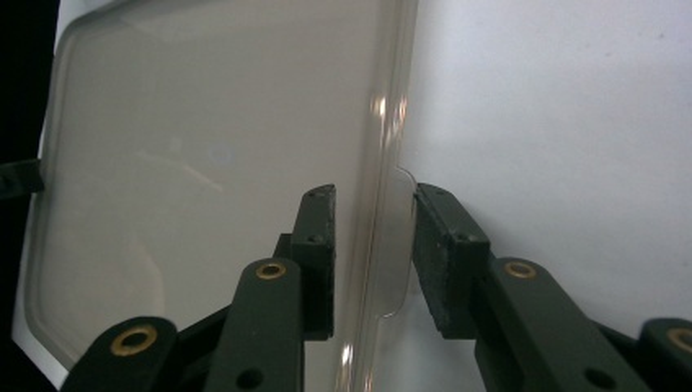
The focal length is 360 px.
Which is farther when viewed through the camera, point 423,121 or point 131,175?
point 131,175

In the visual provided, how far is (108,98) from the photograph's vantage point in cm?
25.3

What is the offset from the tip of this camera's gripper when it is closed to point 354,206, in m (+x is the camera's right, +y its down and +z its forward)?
(-0.005, -0.005, 0.016)

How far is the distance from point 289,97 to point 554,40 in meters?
0.108

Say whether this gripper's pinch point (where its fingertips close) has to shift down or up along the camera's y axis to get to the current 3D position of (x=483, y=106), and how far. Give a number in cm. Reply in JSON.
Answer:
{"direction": "up", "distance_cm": 3.5}

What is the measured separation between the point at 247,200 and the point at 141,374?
0.125m

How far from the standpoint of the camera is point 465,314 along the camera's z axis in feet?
0.260

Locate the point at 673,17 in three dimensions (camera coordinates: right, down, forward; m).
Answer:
(0.074, -0.040, 0.080)

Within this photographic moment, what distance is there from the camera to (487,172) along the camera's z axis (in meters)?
0.102

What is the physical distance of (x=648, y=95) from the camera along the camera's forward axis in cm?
8.1

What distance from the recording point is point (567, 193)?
93 mm

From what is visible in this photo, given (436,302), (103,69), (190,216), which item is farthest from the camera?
(103,69)

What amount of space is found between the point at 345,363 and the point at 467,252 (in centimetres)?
7.4

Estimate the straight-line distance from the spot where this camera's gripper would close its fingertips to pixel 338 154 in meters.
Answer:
0.038

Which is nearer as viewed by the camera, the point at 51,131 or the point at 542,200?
the point at 542,200

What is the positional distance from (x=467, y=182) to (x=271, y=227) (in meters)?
0.098

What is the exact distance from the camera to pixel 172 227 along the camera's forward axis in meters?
0.203

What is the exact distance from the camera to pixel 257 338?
0.181 ft

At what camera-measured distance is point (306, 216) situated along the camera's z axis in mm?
89

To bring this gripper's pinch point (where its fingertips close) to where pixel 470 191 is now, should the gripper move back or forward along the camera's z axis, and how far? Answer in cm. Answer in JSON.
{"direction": "back", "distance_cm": 2.0}

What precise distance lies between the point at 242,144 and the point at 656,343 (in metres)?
0.167

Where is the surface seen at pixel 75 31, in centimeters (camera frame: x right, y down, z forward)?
(-22.0, -13.5, 28.8)

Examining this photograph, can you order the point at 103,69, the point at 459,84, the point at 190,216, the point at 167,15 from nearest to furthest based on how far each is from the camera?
1. the point at 459,84
2. the point at 190,216
3. the point at 167,15
4. the point at 103,69

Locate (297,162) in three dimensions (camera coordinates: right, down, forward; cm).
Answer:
(-2.1, -1.5, 15.8)

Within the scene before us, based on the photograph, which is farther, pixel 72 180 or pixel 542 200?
pixel 72 180

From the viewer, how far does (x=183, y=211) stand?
0.654 ft

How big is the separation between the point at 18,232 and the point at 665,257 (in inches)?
17.07
